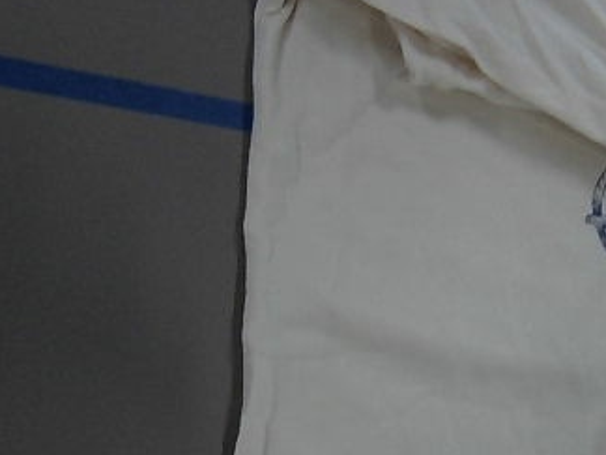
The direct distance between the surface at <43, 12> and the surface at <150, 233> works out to 3.1 inches.
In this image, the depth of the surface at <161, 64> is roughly 11.9 inches.
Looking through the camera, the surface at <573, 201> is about 12.5 inches away.
